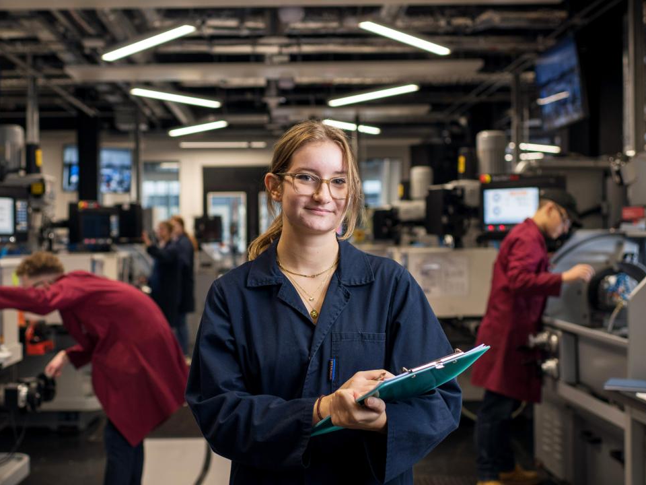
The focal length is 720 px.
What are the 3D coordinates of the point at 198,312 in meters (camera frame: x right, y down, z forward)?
(-1.69, 0.94, 9.68)

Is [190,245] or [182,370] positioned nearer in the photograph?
[182,370]

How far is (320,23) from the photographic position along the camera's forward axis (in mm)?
7610

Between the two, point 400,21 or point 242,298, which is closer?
point 242,298

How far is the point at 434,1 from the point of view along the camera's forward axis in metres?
5.80

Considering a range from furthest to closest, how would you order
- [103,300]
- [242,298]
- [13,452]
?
[13,452] → [103,300] → [242,298]

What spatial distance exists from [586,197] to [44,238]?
162 inches

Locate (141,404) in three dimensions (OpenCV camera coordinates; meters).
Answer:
(-0.81, 0.72, 3.17)

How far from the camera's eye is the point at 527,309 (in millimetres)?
4066

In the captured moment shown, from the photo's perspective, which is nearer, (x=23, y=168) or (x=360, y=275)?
(x=360, y=275)

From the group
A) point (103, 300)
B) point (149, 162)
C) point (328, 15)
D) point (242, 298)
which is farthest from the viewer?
point (149, 162)

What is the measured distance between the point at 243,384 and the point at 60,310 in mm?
2110

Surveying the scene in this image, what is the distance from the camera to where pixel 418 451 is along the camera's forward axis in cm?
140

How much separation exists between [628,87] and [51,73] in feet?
24.9

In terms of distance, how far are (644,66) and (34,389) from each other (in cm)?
448

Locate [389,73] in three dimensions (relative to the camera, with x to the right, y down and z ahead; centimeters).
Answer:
(72, -185, 798)

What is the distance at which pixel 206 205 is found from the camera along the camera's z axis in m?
15.0

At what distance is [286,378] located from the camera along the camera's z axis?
145 centimetres

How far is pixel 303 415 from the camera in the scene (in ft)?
4.39

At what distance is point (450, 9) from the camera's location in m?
7.68

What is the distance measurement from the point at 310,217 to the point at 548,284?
8.53 feet

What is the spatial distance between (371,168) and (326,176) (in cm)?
1485

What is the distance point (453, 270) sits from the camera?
553 cm
